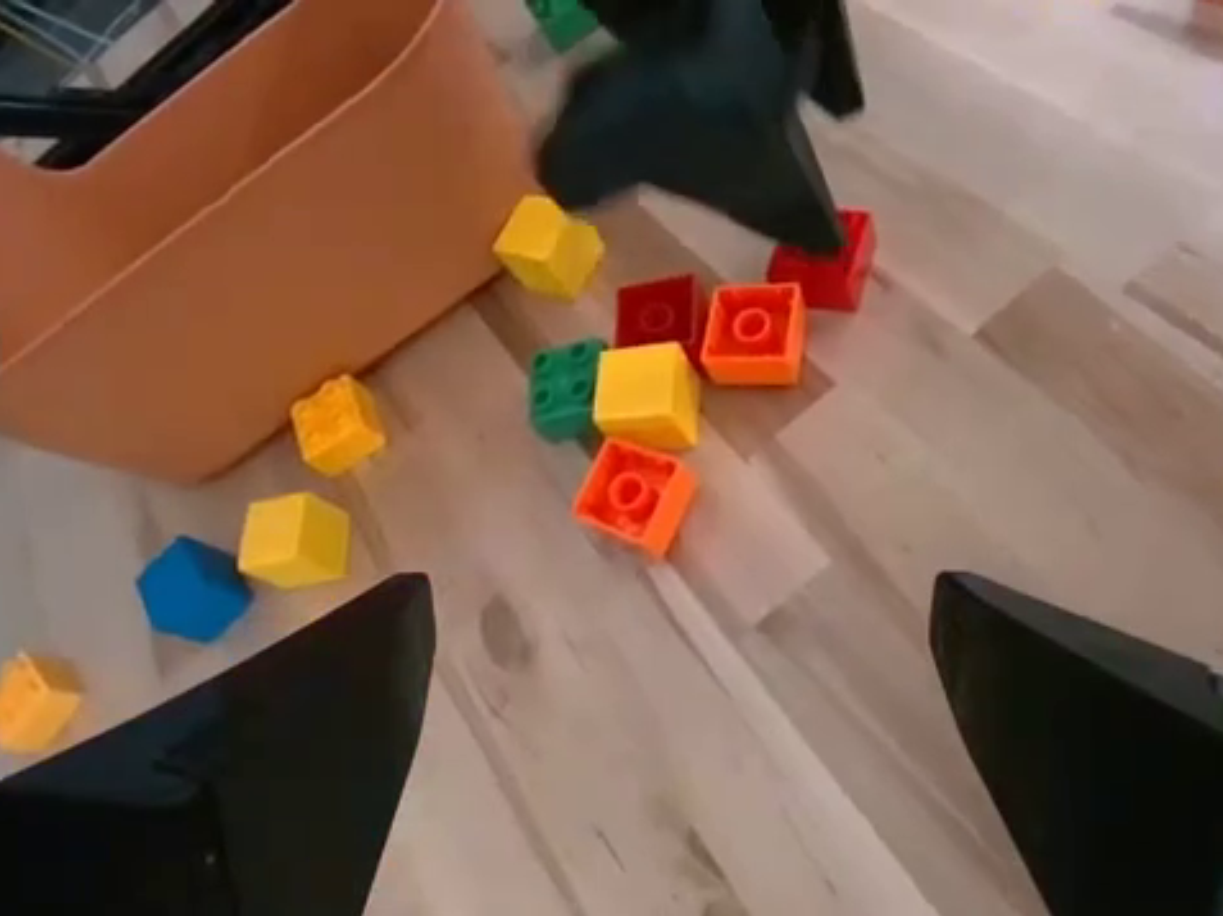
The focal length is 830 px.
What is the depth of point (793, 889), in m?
0.24
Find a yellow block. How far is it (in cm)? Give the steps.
Position in the image: (549, 245)
Opposite edges: (508, 224), (589, 274)
Size in the image = √((589 − 508)² + (274 − 224)²) = 95 px
True size ≈ 4.0 cm
Distance = focal length × true size / size in the image = 830 × 4.0 / 95 = 34.9 cm
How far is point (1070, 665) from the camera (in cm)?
7.8
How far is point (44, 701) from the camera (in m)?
0.37
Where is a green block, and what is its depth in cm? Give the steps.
Position in the image: (565, 363)
Opposite edges: (553, 441), (571, 345)
Size in the image = √((571 − 553)² + (441 − 345)²) = 98 px
True size ≈ 3.8 cm
Distance = focal length × true size / size in the image = 830 × 3.8 / 98 = 32.2 cm
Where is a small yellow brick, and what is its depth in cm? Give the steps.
Position in the image: (298, 527)
Opposite edges: (242, 541), (349, 541)
Size in the image = 349 − 242 = 107 px
True size ≈ 4.2 cm
Distance = focal length × true size / size in the image = 830 × 4.2 / 107 = 32.6 cm
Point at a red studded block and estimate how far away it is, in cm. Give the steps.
Position in the image: (839, 291)
Opposite edges: (777, 247), (870, 265)
Size in the image = √((870 − 777)² + (265 − 247)²) = 95 px
True size ≈ 3.5 cm
Distance = focal length × true size / size in the image = 830 × 3.5 / 95 = 30.6 cm
